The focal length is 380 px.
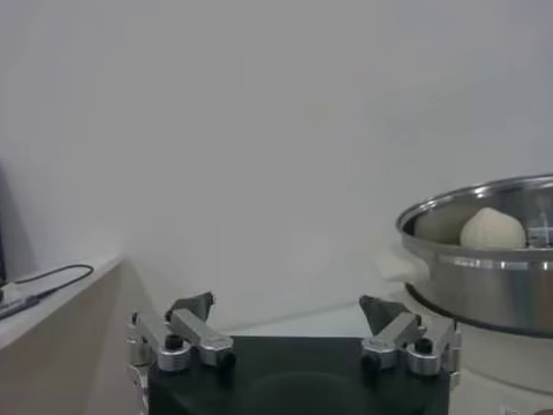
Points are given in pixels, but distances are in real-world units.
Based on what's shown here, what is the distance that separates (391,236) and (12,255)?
2.530ft

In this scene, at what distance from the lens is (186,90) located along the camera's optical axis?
0.716 meters

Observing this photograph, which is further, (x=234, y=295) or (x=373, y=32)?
(x=234, y=295)

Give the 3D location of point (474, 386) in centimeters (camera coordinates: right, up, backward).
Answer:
(19.6, -17.8, -37.4)

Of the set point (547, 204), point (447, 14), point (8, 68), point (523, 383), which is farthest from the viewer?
point (8, 68)

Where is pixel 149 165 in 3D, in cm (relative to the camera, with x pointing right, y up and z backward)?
(-24.9, 8.2, -73.9)

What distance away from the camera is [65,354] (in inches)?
31.69

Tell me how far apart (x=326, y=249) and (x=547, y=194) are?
1.219 feet

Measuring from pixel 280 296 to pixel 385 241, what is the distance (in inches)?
9.22

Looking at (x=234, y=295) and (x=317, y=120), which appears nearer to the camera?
(x=317, y=120)

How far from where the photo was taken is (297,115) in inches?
28.07

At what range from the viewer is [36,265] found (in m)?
0.775

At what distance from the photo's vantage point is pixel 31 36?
0.717 metres

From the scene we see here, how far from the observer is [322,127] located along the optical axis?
713 mm

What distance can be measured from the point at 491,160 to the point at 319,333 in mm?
448

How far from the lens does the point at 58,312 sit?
0.788m

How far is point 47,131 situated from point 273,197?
46.5cm

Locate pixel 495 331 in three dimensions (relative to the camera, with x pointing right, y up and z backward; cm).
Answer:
(19.0, -10.7, -32.6)

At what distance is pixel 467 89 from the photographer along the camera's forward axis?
0.690 metres

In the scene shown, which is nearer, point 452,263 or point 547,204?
point 452,263

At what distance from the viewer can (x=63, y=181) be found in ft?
2.466

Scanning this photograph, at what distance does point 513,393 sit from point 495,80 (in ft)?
1.829

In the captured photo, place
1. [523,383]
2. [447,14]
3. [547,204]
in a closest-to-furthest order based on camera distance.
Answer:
[523,383] < [547,204] < [447,14]
